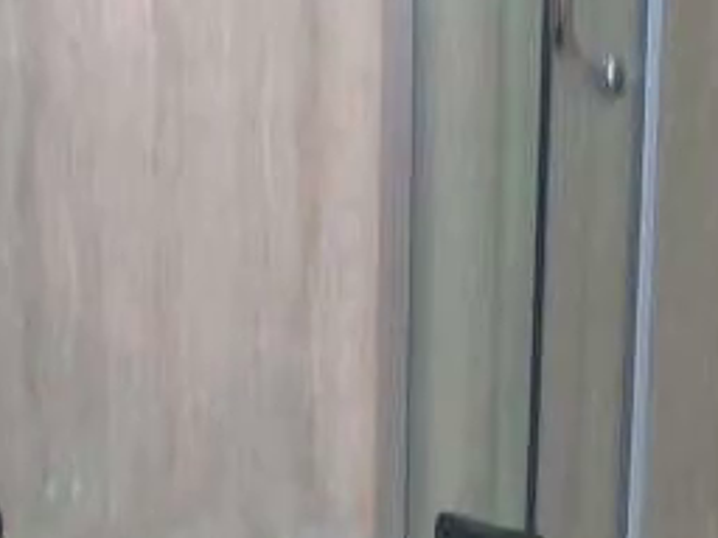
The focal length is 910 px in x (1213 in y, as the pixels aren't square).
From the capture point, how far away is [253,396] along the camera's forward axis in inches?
41.41

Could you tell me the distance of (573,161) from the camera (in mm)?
652

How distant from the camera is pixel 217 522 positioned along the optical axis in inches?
41.93

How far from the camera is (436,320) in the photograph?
985 millimetres

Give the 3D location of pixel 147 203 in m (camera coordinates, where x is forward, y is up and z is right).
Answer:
(0.995, 0.055, -0.234)

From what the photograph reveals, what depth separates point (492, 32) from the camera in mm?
949

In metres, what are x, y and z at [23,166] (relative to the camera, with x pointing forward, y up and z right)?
(0.962, 0.085, -0.368)

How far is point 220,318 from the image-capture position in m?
1.030

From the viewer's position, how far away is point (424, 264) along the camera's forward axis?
3.298 ft

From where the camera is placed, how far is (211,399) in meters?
1.042

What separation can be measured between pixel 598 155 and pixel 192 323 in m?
0.526

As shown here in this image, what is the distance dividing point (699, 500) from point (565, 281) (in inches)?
23.29

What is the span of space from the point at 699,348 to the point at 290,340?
465 mm

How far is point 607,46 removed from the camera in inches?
24.30

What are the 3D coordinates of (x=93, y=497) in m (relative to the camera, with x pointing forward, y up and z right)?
(1.031, -0.199, -0.306)

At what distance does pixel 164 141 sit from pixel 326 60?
190mm

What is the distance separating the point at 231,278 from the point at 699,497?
58.0 centimetres

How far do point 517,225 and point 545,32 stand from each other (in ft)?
0.415
